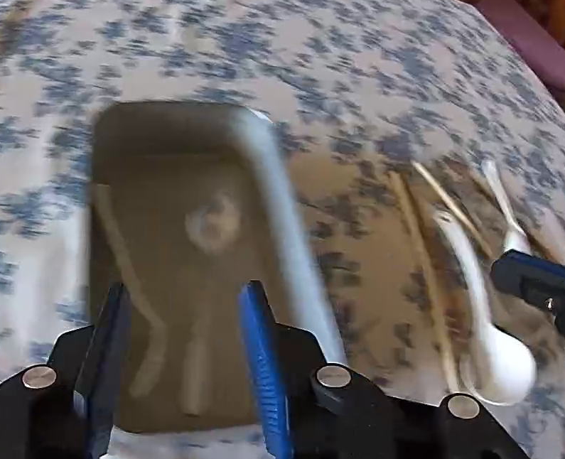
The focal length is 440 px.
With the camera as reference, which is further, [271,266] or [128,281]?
[271,266]

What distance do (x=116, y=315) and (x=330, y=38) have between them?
491 mm

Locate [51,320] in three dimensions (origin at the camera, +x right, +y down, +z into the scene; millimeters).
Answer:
(-133, 57, 228)

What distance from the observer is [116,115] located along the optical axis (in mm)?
269

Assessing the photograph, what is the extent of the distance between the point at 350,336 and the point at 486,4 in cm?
126.7

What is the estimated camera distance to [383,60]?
0.504 metres

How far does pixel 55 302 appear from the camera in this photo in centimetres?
23.4

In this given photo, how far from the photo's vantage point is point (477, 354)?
0.304 meters

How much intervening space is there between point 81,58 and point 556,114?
0.687 meters

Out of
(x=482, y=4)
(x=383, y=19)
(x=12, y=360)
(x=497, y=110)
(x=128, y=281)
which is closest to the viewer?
(x=12, y=360)

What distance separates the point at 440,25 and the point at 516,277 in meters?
0.588

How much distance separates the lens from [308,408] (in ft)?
0.258

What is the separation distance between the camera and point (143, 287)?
25.8 centimetres

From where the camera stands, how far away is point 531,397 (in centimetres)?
29.5

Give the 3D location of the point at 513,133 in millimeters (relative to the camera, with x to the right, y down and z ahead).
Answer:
(307, -112, 505)

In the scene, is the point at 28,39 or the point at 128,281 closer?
the point at 128,281

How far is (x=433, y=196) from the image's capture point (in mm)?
385

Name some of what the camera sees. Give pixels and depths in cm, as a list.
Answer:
- pale fork (128, 263): 26.3 cm
- grey metal tray (281, 192): 27.6 cm
- metal spoon (210, 228): 29.6 cm
- flowered cloth (18, 72): 33.0 cm
